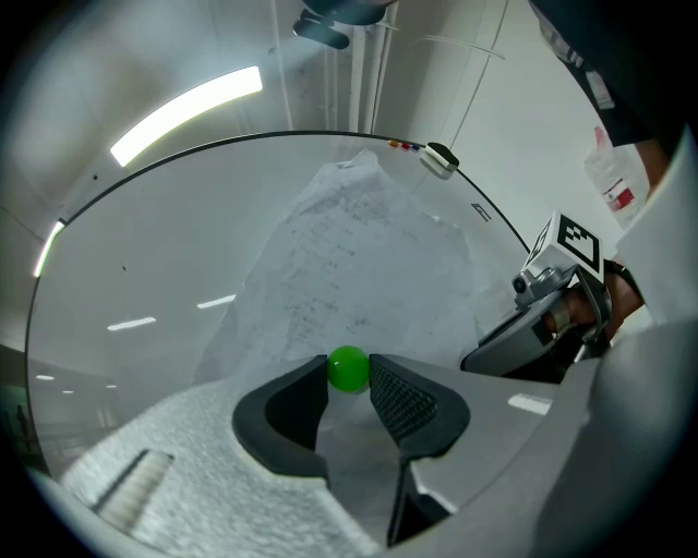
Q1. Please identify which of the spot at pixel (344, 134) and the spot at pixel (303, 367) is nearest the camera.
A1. The spot at pixel (303, 367).

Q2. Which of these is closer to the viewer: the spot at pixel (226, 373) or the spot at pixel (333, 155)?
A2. The spot at pixel (226, 373).

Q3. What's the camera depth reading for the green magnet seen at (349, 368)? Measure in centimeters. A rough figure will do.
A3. 10 cm.

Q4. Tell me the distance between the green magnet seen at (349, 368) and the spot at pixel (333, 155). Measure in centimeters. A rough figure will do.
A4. 36 cm.

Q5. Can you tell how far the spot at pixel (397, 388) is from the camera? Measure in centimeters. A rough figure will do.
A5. 7 cm.

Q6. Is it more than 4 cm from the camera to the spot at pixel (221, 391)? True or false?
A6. True.

